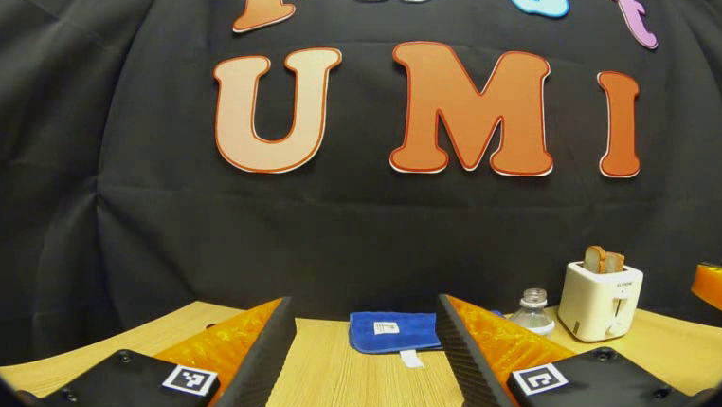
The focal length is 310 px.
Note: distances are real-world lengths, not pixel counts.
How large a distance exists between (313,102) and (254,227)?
339 millimetres

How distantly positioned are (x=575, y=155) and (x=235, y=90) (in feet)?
2.62

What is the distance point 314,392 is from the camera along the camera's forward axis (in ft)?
1.24

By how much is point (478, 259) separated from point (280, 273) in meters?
0.44

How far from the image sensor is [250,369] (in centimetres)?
8.5

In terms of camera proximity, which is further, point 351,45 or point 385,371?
point 351,45

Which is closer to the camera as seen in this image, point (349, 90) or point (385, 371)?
point (385, 371)

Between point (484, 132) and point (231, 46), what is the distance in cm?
66.5

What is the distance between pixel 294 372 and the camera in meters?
0.44

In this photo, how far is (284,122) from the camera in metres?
0.63

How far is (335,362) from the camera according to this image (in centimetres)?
48.4

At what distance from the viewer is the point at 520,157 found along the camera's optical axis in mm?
564

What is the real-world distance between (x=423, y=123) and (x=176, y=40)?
714 millimetres

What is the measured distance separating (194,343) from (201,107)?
71.6 centimetres

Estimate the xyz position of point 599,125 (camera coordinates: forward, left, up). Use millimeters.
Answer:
(514, -548, 183)

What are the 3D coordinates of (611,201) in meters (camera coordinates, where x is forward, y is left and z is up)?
(0.518, -0.571, -0.015)

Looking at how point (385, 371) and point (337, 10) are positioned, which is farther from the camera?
point (337, 10)

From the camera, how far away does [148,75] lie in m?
0.59

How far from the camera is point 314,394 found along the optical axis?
1.224 ft

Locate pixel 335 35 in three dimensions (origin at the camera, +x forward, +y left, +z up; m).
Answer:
(0.603, 0.060, 0.440)

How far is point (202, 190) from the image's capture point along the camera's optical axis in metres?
0.65
